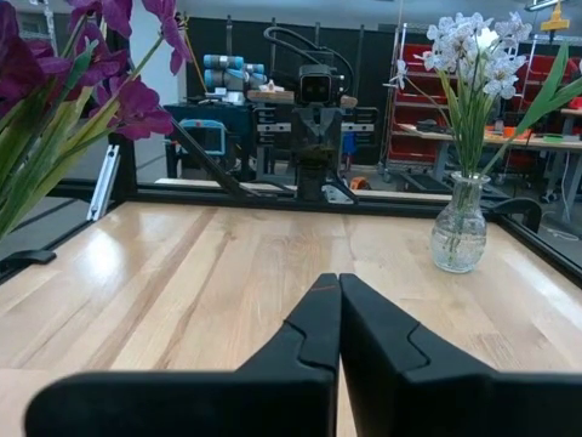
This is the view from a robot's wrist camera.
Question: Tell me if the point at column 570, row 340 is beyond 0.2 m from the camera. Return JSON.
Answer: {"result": true}

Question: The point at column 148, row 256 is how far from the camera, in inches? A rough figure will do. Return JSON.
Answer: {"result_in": 21}

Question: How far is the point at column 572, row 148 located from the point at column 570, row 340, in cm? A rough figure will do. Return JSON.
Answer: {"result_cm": 323}

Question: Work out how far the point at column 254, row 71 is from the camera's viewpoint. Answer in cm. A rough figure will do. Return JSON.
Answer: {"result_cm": 313}

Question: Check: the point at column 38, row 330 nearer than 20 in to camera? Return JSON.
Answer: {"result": true}

